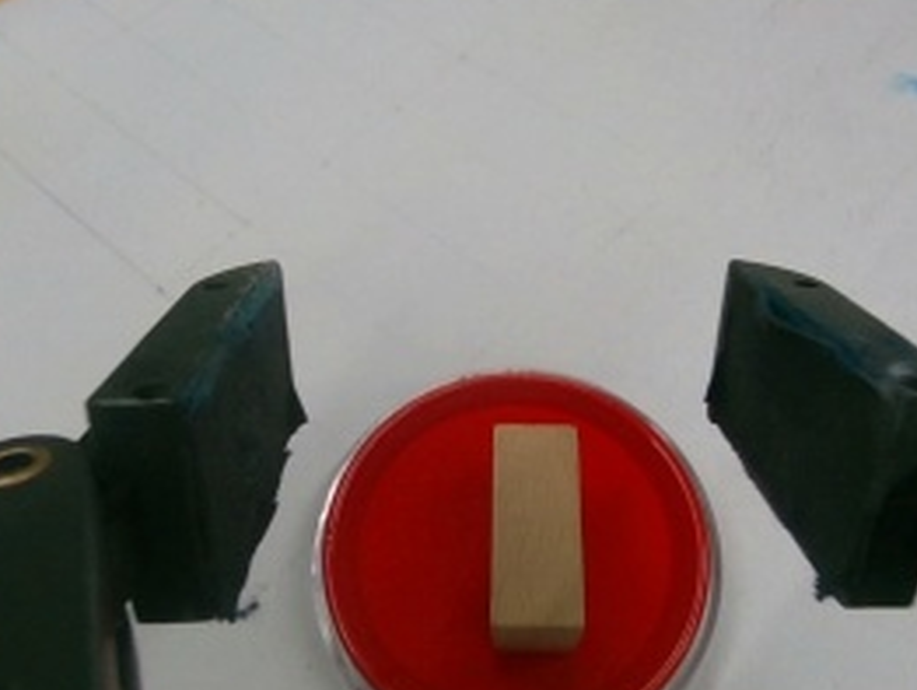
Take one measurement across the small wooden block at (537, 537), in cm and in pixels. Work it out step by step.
Actual size ≈ 1.4 cm
Edge pixels: (495, 537), (582, 537)
Size in pixels = 582 − 495 = 87 px
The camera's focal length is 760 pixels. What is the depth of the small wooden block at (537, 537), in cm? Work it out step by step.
Depth = focal length × actual size / size in pixels = 760 × 1.4 / 87 = 12.2 cm
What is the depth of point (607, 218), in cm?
20.6
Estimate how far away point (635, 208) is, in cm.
20.7
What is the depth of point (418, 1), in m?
0.257
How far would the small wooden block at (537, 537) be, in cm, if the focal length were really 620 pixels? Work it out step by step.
Depth = focal length × actual size / size in pixels = 620 × 1.4 / 87 = 10.0 cm
